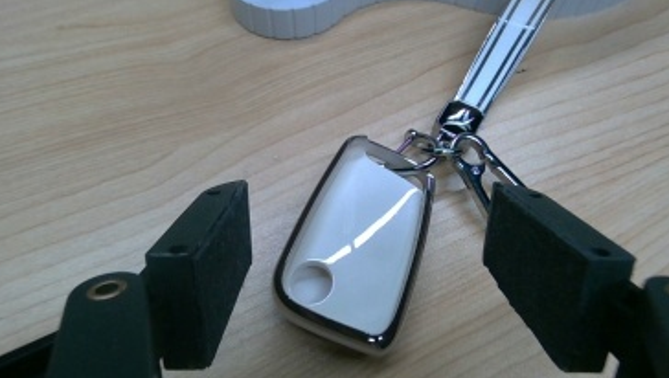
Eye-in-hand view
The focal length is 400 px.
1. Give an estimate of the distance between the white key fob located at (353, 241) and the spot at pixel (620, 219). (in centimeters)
10.0 cm
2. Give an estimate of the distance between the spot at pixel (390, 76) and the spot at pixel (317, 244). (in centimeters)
9.1 cm
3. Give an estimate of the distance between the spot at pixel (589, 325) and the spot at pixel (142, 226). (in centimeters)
13.3 cm
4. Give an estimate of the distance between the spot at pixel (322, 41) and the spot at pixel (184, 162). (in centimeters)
8.7 cm
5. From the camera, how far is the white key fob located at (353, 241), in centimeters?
12.7 cm
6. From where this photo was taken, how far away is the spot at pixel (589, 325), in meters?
0.068 m
